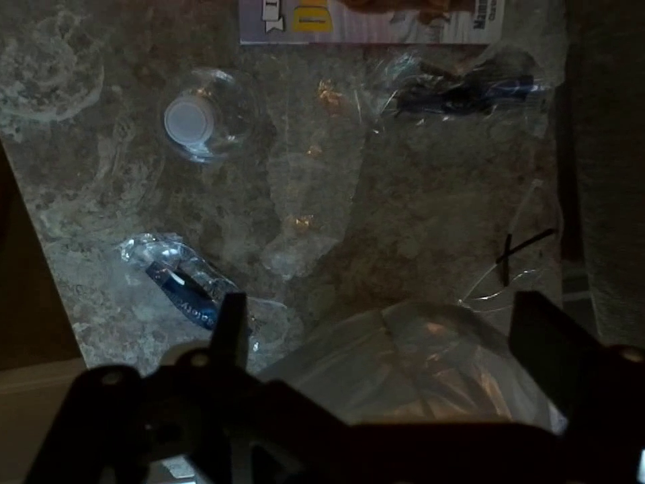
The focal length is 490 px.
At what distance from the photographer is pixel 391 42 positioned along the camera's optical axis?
1.423 ft

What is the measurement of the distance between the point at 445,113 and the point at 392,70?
0.201ft

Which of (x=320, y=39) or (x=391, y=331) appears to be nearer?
(x=391, y=331)

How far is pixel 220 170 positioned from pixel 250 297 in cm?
13.5

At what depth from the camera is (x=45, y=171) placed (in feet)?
1.577

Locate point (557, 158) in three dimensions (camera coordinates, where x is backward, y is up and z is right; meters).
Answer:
(-0.481, 0.078, 0.221)

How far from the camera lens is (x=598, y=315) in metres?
0.522

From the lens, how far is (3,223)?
1056 millimetres

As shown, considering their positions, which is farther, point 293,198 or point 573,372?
point 293,198

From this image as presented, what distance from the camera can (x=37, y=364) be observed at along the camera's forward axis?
1168 millimetres

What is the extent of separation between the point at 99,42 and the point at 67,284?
25.2 centimetres

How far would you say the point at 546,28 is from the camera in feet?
1.430

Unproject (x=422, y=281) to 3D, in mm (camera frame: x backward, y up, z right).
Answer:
(-519, -42, 103)

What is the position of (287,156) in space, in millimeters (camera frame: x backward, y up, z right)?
(-461, 80, -34)

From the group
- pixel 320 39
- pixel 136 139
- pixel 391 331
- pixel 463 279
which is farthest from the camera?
pixel 463 279

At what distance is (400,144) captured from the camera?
47.4 centimetres

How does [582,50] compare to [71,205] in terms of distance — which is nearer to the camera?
[582,50]

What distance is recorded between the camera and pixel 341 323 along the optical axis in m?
0.356

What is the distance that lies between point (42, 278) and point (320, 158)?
92.1cm

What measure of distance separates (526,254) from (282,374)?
0.293 meters

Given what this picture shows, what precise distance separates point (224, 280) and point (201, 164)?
12.4 cm

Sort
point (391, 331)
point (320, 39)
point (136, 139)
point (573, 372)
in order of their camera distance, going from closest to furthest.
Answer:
point (573, 372)
point (391, 331)
point (320, 39)
point (136, 139)

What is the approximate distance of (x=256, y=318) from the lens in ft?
1.721
